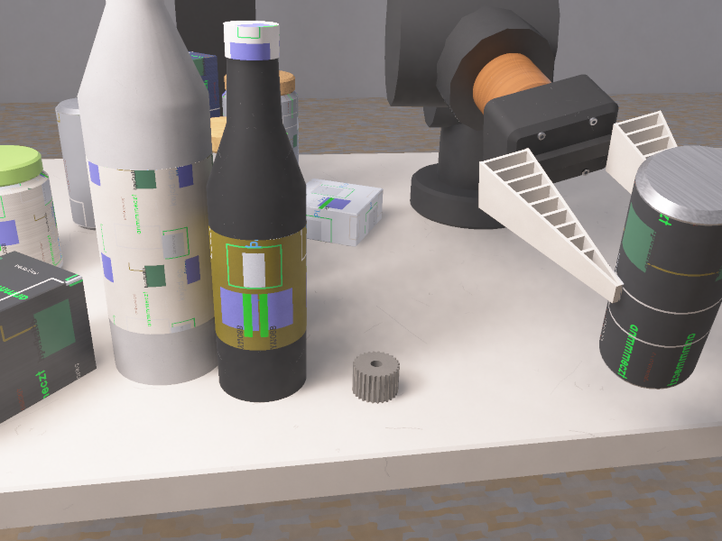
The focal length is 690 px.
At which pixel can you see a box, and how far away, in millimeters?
[341, 211], 674 millimeters

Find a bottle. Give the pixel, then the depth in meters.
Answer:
[257,227], 0.400 meters

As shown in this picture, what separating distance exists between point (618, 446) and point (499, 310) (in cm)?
16.3

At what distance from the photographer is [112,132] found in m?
0.393

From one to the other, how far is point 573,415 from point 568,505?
846mm

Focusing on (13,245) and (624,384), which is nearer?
(624,384)

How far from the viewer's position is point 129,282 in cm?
43.4

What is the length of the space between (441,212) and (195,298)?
0.356 metres

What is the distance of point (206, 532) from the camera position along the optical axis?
112.4cm

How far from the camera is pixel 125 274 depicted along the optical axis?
17.01 inches

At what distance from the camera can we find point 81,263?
0.630m

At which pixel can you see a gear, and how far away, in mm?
(375, 377), 448 mm

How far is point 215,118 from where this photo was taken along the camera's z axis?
567mm

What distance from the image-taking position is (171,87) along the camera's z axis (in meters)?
0.393

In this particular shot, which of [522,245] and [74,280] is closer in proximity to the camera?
[74,280]

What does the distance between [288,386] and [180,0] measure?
177.9 centimetres

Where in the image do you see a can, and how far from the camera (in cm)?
(667, 270), 32.0 cm

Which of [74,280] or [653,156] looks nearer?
[653,156]

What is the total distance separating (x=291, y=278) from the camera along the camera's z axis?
42.4 centimetres

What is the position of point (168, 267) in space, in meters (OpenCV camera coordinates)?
(-0.120, -0.002, 0.431)

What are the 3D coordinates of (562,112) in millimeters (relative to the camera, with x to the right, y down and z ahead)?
(122, -96, 420)
